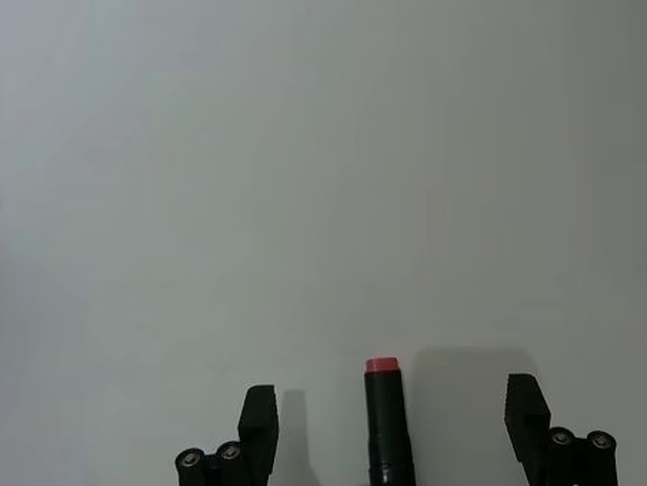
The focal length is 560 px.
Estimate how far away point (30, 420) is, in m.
0.217
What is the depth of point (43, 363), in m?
0.224
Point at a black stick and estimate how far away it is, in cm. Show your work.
Pixel: (384, 438)
Opposite edges: (368, 438), (408, 434)
Size in the image = √((408 - 368)² + (438 - 434)²) = 40 px
Physical size ≈ 1.5 cm
Distance from the camera = focal length · physical size / size in the image = 560 · 1.5 / 40 = 21.0 cm
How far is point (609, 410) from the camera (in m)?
0.246
